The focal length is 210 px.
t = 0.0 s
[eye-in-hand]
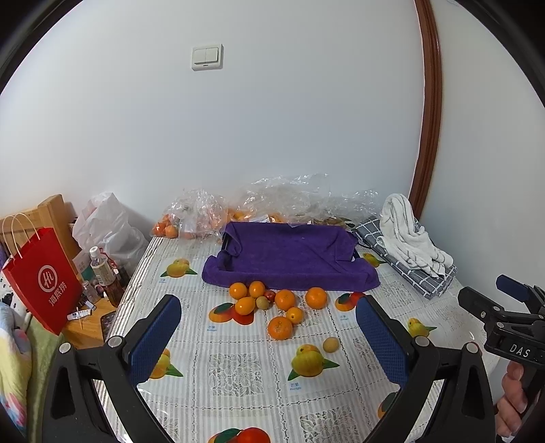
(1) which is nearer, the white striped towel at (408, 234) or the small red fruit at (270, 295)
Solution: small red fruit
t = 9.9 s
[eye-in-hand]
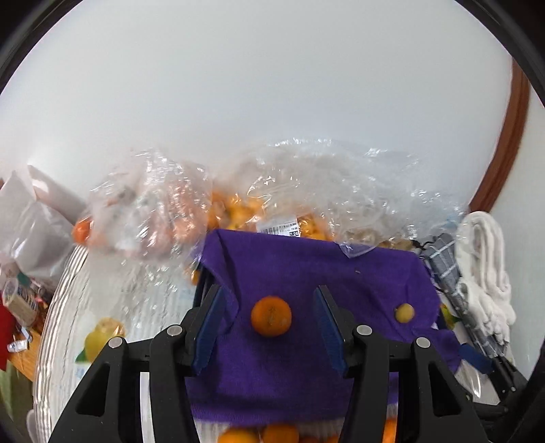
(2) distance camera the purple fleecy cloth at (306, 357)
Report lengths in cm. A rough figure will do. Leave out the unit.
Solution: 19
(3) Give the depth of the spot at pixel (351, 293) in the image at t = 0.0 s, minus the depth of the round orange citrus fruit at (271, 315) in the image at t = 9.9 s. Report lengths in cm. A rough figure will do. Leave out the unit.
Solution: 23
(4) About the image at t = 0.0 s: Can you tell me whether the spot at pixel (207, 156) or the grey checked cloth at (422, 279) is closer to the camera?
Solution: grey checked cloth at (422, 279)
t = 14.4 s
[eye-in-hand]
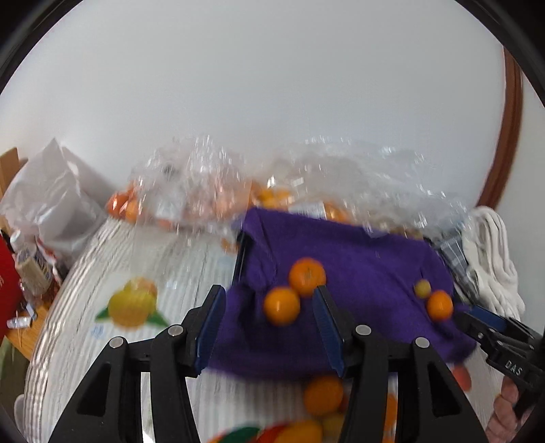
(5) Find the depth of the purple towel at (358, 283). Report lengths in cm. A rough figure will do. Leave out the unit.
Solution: 25
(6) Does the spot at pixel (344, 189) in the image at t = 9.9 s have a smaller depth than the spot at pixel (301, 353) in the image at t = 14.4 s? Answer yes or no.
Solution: No
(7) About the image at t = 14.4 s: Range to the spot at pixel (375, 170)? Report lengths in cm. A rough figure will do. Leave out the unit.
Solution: 32
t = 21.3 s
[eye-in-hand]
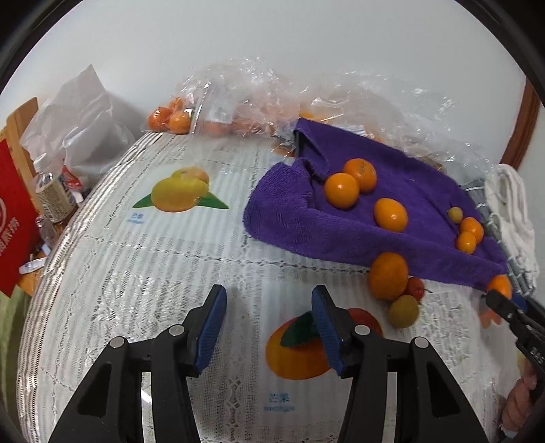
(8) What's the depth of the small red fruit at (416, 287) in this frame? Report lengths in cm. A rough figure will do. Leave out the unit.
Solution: 13
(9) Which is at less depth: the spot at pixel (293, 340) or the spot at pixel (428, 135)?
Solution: spot at pixel (293, 340)
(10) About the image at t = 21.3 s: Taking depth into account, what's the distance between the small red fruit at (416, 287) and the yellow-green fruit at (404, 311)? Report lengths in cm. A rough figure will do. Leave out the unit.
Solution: 3
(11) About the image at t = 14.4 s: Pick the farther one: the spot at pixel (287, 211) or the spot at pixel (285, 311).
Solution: spot at pixel (287, 211)
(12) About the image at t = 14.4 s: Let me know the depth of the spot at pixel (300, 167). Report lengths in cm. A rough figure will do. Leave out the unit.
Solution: 31
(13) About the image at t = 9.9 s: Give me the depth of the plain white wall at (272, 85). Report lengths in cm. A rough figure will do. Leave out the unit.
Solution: 23
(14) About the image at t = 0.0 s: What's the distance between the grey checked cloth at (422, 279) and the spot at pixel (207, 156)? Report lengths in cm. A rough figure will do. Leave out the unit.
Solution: 69
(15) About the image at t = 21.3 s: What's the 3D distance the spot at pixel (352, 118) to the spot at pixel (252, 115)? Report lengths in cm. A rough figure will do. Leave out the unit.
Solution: 16
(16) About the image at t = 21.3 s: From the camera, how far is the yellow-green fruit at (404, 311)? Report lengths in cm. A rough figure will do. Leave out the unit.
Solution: 12
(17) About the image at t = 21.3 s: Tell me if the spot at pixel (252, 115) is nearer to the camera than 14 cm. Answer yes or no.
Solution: No
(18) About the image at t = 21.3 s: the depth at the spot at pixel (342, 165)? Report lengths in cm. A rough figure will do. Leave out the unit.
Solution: 25
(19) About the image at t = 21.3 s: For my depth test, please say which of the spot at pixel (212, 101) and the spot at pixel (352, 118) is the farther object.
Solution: spot at pixel (352, 118)
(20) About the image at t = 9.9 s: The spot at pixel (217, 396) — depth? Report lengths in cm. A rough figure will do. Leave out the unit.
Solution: 14
